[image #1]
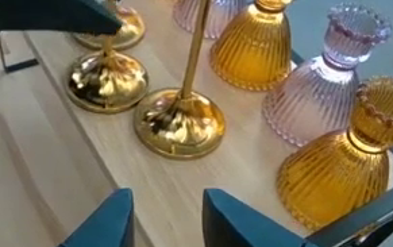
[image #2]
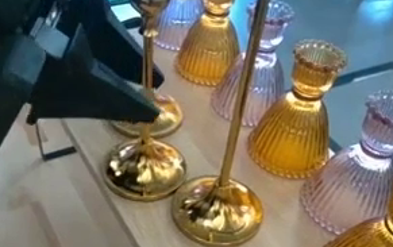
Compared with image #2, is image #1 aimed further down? yes
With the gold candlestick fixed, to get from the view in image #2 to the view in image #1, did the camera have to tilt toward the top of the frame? no
